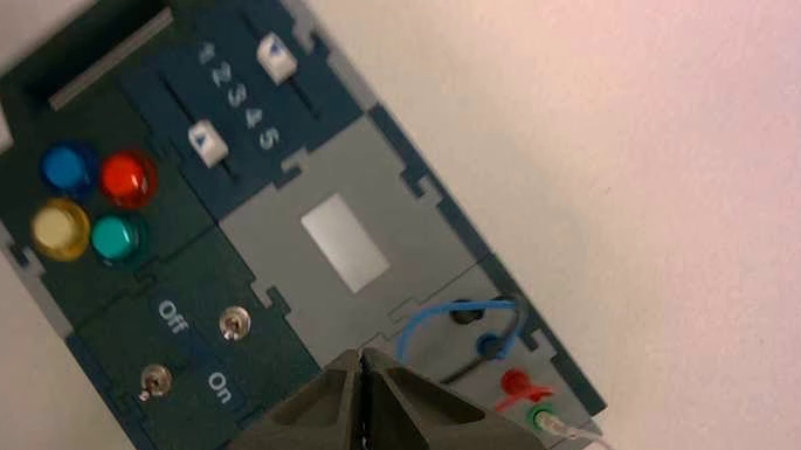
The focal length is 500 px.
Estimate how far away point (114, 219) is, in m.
0.264
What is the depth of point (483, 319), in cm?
25.7
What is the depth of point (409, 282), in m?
0.262
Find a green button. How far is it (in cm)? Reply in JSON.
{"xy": [118, 237], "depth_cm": 26.4}
